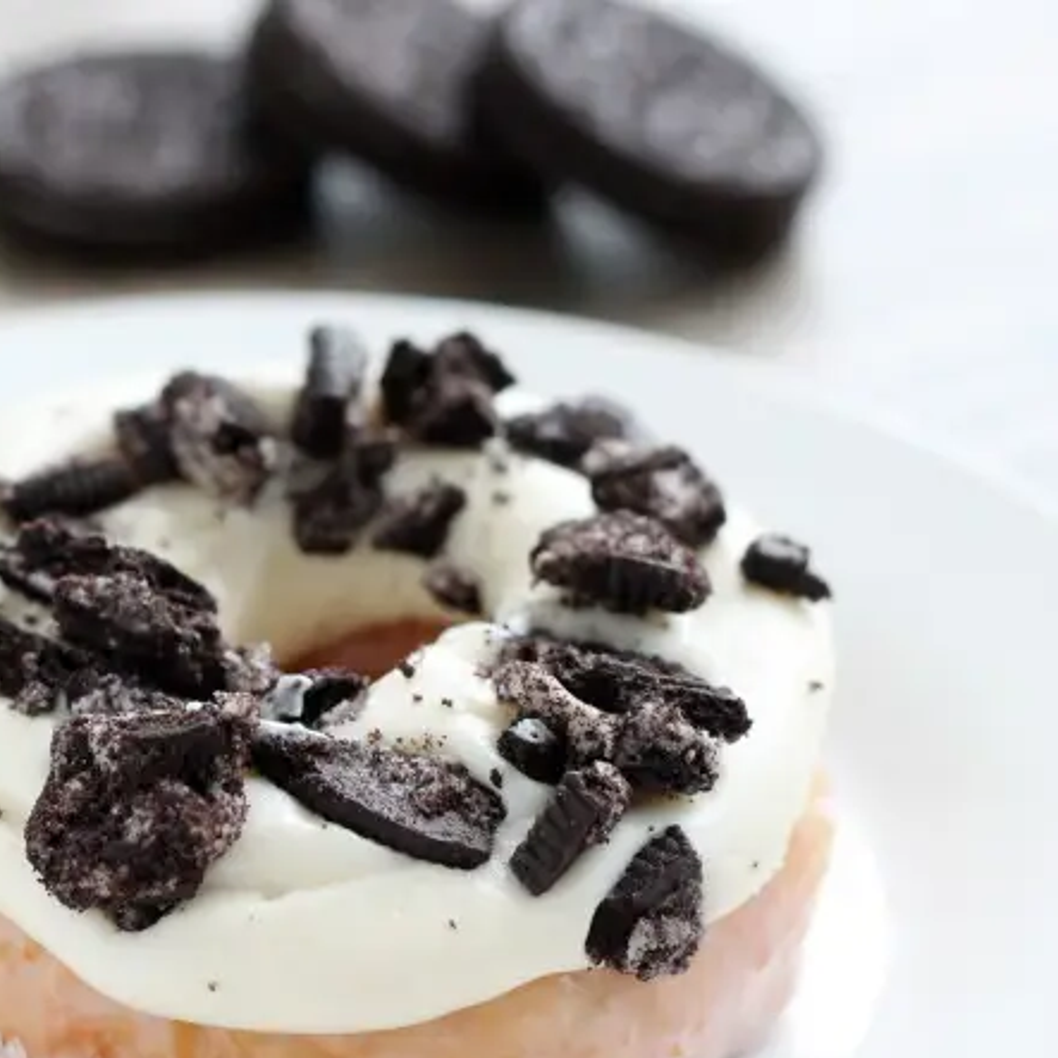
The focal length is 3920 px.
Judging from the image, the crushed oreo cookie piece near (385, 794) is about 23 millimetres long.
The range from the camera to the crushed oreo cookie piece near (385, 794) is 347 millimetres.
